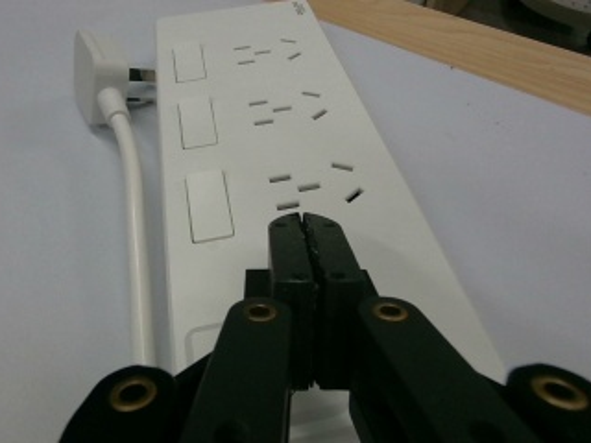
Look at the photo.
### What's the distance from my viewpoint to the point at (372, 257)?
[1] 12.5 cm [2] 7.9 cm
[1]

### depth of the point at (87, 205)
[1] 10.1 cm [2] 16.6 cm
[2]

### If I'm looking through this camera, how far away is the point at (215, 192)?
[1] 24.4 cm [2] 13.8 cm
[2]

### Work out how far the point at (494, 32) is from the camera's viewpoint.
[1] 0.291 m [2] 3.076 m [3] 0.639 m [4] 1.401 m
[1]

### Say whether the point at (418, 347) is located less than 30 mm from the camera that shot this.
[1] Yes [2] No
[2]

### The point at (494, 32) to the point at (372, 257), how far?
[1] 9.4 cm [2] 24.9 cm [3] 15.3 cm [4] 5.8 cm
[2]

